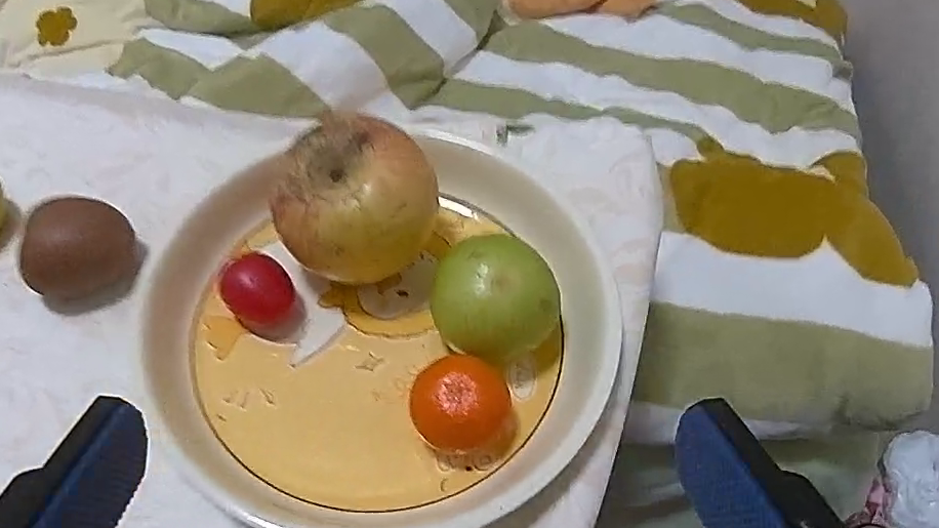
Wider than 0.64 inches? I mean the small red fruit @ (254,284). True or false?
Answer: true
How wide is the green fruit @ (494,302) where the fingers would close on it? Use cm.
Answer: 4.9 centimeters
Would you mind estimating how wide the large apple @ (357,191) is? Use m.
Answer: 0.067 meters
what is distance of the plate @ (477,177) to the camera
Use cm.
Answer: 30.5 centimeters
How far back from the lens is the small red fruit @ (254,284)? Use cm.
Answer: 26.0 centimeters
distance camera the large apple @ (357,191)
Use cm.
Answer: 24.3 centimeters
